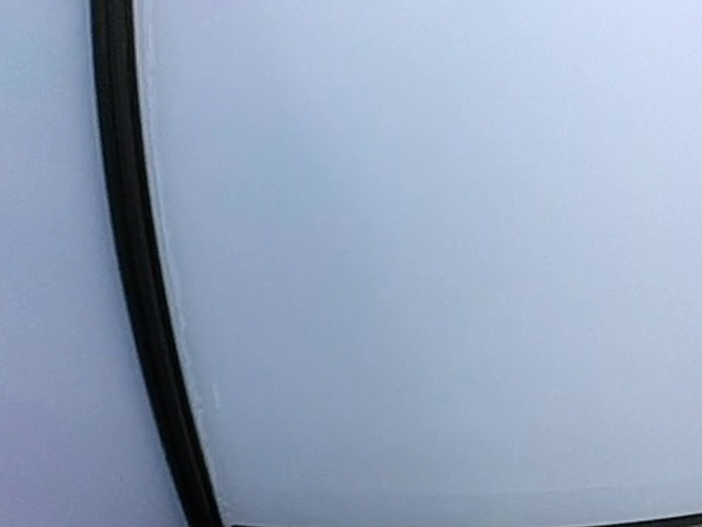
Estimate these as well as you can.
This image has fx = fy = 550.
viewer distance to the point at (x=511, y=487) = 49.3 cm
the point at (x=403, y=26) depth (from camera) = 40.9 cm
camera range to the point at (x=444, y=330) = 46.6 cm
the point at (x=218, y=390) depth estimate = 52.0 cm
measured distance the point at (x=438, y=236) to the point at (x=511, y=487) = 26.3 cm
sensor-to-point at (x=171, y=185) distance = 47.4 cm
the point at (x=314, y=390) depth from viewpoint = 50.1 cm
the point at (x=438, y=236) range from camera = 44.7 cm
